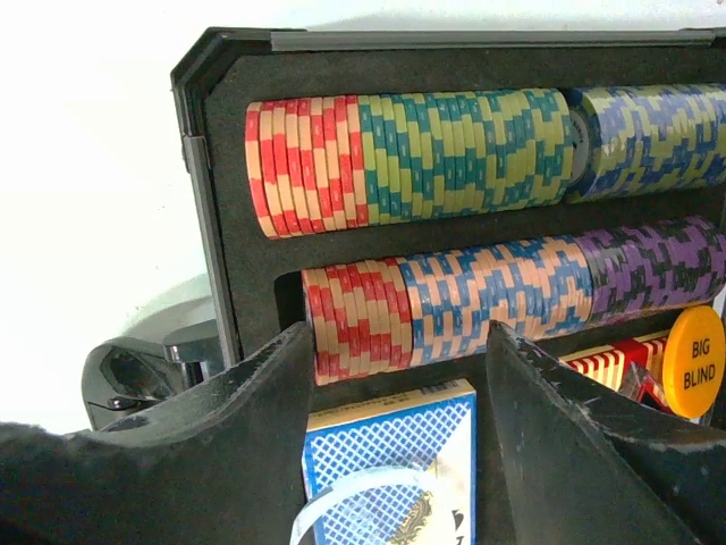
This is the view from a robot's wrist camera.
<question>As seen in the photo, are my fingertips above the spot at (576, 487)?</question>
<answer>Yes.</answer>
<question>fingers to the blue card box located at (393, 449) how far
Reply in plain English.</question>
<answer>Right now, the blue card box located at (393, 449) is 5.3 cm from the gripper tips.</answer>
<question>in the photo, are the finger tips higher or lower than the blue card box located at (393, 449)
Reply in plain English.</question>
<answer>In the photo, the finger tips appear higher than the blue card box located at (393, 449).</answer>
